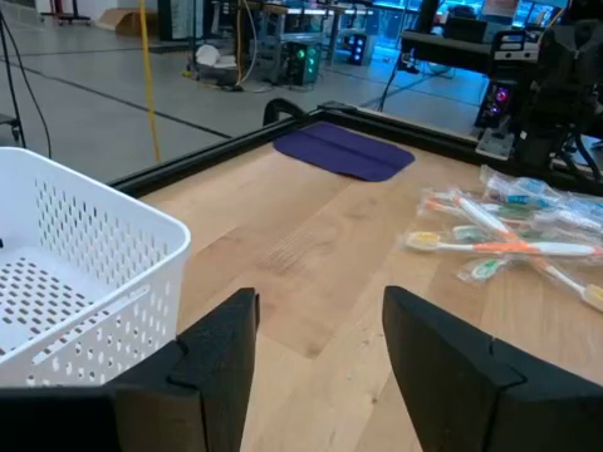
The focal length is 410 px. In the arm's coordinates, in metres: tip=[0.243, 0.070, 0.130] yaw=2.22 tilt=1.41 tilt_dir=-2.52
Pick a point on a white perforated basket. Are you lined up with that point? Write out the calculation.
White perforated basket: pixel (29, 263)
Spot straight below the gripper: below the picture
Gap right in the picture ~ -0.189 m
Gap up in the picture ~ 0.177 m
Picture right, in the arm's axes = (cos(yaw), sin(yaw)) = (cos(2.22), sin(2.22)) = (-0.605, 0.797)
Picture up, in the arm's axes = (-sin(yaw), cos(yaw)) = (-0.797, -0.605)
Move = gap right * picture right + gap up * picture up = -0.189 * (-0.605, 0.797) + 0.177 * (-0.797, -0.605) = (-0.027, -0.258) m
Target = tip + move = (0.243, 0.070) + (-0.027, -0.258) = (0.216, -0.188) m
Length of the move = sqrt((-0.027)**2 + (-0.258)**2) = 0.259 m
Lined up (within 0.02 m)? 0.259 >= 0.02, so no
